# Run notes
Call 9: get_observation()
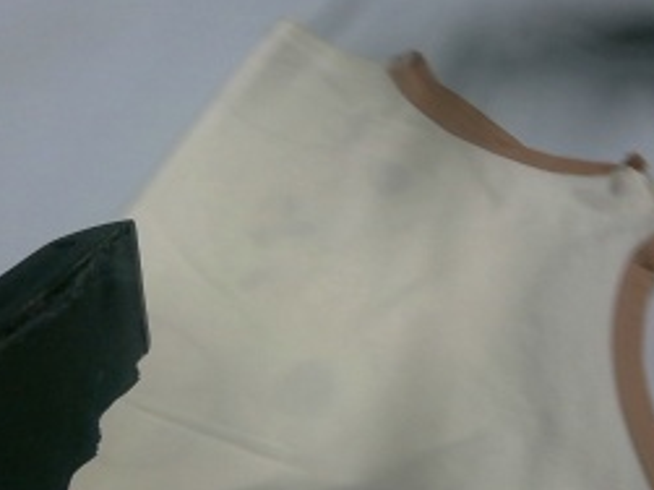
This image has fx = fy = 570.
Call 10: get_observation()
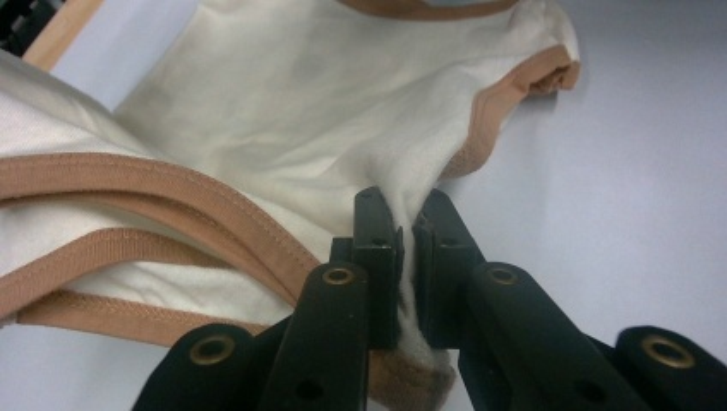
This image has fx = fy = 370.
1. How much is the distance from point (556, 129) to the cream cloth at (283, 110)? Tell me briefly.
Estimated: 13.5 cm.
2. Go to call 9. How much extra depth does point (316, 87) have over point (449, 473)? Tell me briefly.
I'd say 11.8 cm.
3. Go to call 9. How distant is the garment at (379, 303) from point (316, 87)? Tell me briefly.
Around 13.7 cm, point to point.
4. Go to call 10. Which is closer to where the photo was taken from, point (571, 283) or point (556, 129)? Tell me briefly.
Point (571, 283).
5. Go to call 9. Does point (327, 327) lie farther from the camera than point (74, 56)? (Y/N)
N
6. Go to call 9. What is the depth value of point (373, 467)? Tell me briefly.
Roughly 18.9 cm.
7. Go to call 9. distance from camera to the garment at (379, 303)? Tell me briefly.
It's about 22.6 cm away.
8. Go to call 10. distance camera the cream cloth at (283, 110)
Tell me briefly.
Maybe 20.4 cm.
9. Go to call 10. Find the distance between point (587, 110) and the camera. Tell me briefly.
About 15.9 cm from the camera.
